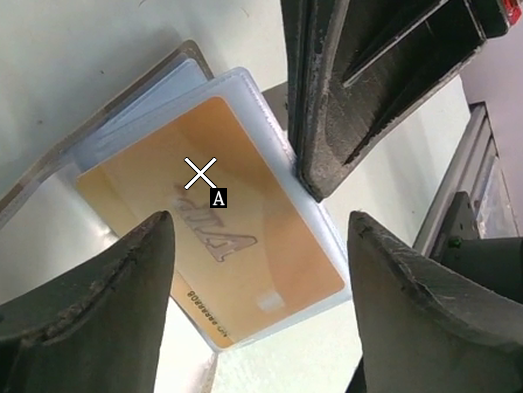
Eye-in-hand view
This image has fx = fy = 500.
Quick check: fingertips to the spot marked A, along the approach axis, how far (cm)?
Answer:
1.5
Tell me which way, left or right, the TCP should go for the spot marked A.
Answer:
left
